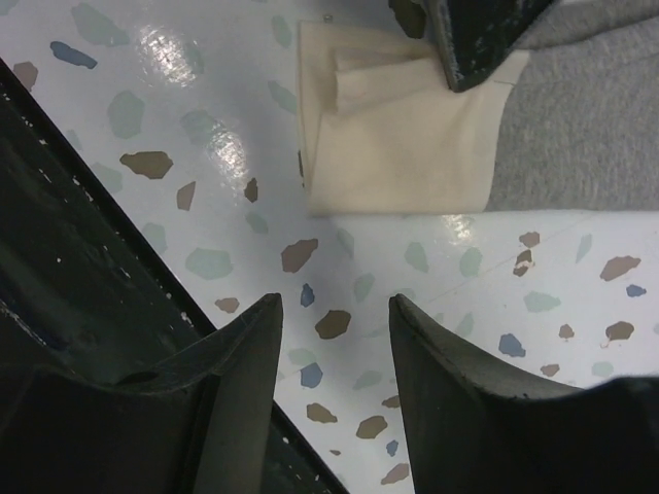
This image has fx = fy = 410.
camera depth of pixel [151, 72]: 0.156 meters
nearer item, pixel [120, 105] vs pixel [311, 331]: Pixel [120, 105]
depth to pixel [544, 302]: 0.207 meters
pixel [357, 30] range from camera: 0.156 meters
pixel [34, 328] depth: 0.183 meters
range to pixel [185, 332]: 0.194 meters
